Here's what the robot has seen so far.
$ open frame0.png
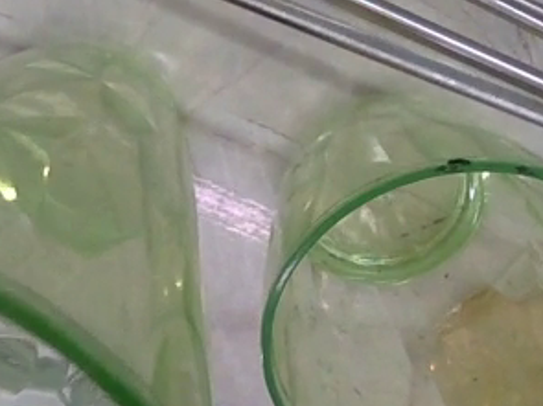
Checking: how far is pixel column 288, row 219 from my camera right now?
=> About 207 mm.
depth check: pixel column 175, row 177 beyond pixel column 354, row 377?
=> Nope.
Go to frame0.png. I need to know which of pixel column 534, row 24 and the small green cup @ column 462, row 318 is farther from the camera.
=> The small green cup @ column 462, row 318.
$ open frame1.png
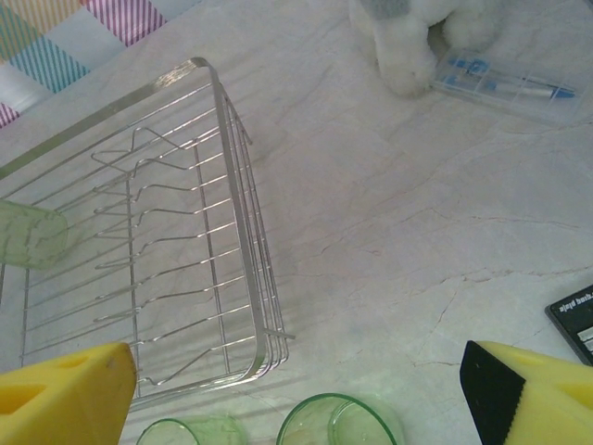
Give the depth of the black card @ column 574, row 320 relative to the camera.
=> About 258 mm.
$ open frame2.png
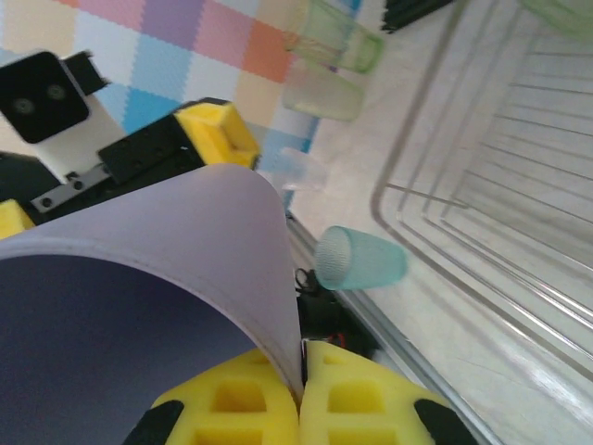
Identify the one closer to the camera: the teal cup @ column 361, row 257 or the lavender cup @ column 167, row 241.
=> The lavender cup.
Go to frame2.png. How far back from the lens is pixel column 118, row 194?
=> About 231 mm.
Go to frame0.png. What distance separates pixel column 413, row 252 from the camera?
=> About 217 mm.
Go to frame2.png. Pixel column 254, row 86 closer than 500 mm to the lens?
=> Nope.
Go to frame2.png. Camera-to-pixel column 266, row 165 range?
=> About 764 mm.
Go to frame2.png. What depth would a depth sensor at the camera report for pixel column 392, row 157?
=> About 510 mm.
